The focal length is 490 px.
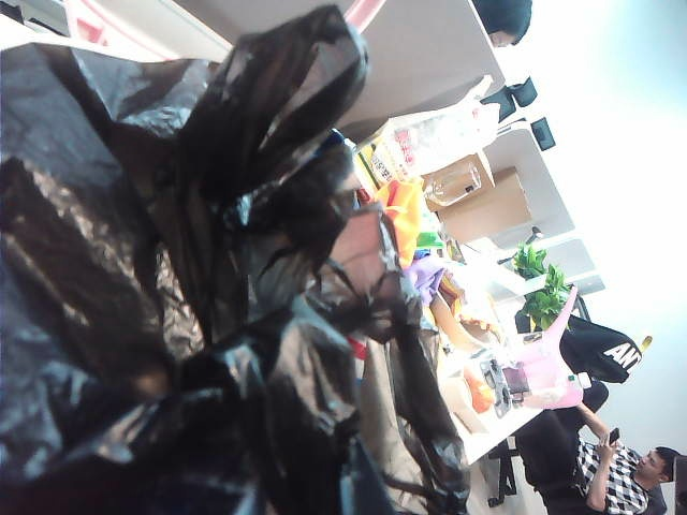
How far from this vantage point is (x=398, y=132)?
3.038 ft

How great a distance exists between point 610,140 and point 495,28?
333.6 cm

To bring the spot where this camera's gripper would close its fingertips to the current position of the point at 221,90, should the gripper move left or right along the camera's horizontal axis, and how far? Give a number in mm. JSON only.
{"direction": "left", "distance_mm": 25}

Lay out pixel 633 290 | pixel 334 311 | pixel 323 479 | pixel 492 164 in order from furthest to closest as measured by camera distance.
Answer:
pixel 633 290
pixel 492 164
pixel 334 311
pixel 323 479

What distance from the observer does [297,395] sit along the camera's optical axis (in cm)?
8.5

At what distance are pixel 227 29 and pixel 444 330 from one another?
0.709 m

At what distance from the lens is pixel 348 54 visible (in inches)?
4.20

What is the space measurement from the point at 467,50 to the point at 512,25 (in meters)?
1.156

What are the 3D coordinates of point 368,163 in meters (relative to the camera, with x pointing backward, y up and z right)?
(-0.914, 0.179, 0.030)

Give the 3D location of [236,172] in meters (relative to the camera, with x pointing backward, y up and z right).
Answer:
(-0.128, 0.023, -0.031)

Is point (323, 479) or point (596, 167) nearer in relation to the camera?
point (323, 479)

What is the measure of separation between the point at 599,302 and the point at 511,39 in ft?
11.080

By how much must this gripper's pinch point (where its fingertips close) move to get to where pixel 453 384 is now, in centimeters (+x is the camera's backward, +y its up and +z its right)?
(-79.4, -19.1, 19.3)

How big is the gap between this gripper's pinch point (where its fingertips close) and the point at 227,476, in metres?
0.021

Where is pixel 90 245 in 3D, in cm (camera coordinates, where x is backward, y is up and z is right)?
(-10.4, 0.3, -5.5)

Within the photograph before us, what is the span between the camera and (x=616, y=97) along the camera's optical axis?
14.902ft

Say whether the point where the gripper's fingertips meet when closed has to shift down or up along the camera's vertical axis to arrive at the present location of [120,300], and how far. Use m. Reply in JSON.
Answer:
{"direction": "up", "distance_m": 0.029}

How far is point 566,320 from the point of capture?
1485 millimetres

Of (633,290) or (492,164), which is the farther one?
(633,290)

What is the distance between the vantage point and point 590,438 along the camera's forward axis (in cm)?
312.1

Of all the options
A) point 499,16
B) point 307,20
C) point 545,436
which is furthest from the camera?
point 545,436

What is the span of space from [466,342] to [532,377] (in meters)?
0.475

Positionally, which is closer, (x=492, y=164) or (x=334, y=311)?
(x=334, y=311)

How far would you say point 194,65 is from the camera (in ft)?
0.560

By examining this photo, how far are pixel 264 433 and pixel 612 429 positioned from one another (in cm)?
353.9

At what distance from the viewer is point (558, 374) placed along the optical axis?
54.85 inches

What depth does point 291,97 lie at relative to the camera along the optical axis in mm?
114
